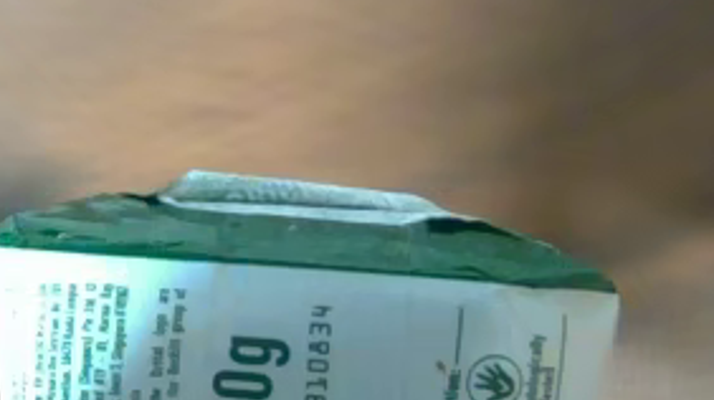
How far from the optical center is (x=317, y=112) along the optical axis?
0.23 m

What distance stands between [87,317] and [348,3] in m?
0.18

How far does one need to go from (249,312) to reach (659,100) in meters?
0.16

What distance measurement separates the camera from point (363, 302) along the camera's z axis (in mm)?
64

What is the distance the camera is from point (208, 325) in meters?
0.06

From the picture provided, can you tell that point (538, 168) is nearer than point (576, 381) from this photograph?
No

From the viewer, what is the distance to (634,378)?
193mm

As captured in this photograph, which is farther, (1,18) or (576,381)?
(1,18)

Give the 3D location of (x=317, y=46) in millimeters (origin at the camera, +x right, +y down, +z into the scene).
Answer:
(-12, -42, 234)

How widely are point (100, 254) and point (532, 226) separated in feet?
0.51

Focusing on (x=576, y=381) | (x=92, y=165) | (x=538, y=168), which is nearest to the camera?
(x=576, y=381)

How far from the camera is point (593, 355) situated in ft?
0.21

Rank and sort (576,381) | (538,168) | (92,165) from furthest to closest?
(92,165), (538,168), (576,381)

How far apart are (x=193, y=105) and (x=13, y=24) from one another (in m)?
0.08

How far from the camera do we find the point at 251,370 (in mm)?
64

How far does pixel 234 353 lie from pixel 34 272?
18 millimetres

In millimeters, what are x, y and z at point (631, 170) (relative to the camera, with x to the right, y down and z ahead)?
(64, -6, 200)

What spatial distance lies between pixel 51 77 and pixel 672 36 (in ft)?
0.61

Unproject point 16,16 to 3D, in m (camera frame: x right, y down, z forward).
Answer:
(-0.117, -0.063, 0.277)

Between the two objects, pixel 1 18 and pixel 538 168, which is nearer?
pixel 538 168

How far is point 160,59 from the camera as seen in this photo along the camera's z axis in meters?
0.25

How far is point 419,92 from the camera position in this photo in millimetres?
222

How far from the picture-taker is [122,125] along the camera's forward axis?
0.836 feet
